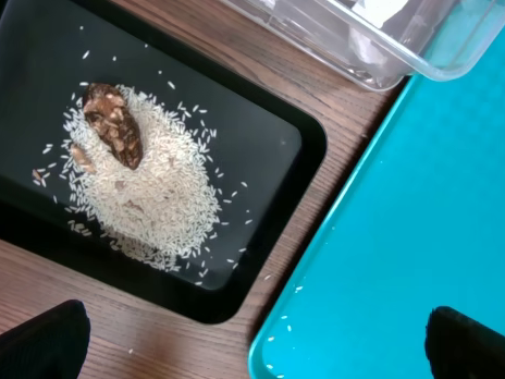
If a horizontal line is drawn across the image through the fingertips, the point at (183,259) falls above it.
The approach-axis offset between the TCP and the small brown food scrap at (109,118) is 18.6 centimetres.
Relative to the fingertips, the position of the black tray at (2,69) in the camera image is higher.
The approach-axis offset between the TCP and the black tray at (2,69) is 20.7 centimetres.
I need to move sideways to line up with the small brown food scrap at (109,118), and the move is 10.9 centimetres to the left.
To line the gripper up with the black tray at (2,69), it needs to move 19.3 centimetres to the left.
